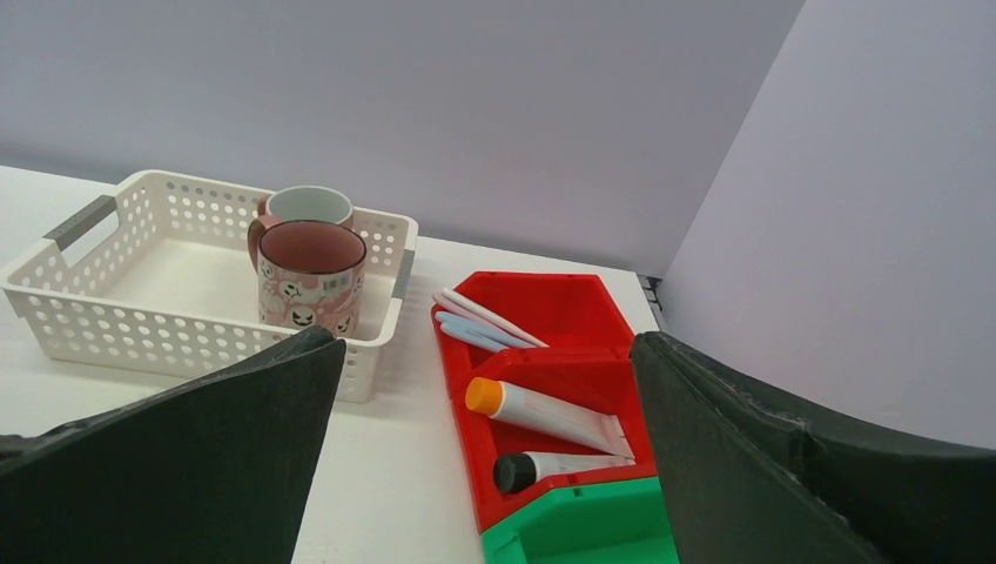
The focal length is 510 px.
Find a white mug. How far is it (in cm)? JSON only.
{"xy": [304, 208], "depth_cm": 50.9}
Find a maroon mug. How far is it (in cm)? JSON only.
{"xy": [311, 279], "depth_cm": 39.1}
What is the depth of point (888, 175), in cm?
41.9
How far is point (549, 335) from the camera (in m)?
0.574
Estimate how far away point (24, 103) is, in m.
0.606
